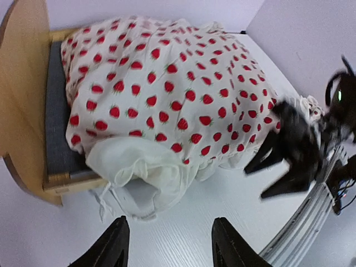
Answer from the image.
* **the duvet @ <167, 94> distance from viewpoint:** 27.7 centimeters
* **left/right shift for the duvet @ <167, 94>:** left: 0.8 centimeters
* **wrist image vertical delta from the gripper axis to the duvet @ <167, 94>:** up: 1.7 centimeters
